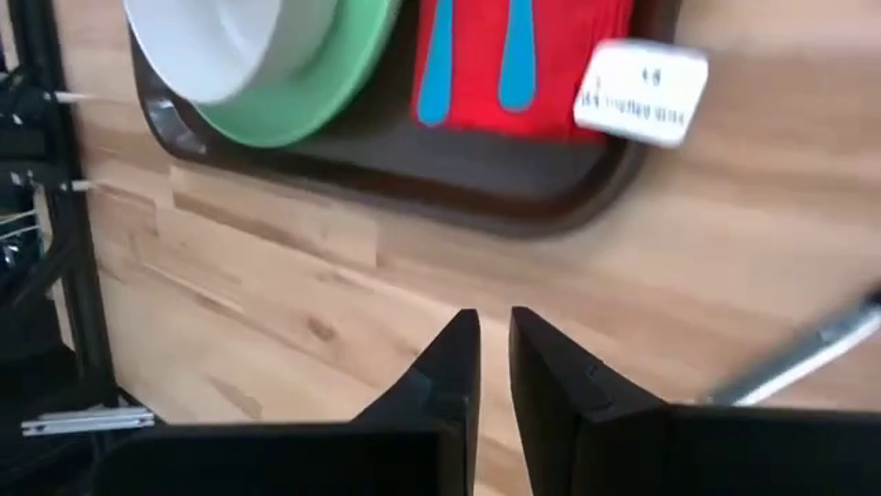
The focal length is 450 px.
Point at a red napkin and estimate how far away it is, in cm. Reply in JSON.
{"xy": [576, 22], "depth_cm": 21.0}
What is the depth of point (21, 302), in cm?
55.7
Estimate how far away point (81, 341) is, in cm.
65.3
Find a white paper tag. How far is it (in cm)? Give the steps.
Location: (643, 83)
Opposite edges: (586, 75), (698, 103)
Span in the image = sqrt((698 - 586)^2 + (103 - 75)^2) = 115 px
Actual span ≈ 4.9 cm
Depth = focal length * actual span / span in the image = 450 * 4.9 / 115 = 19.2 cm
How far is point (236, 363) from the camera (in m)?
0.475
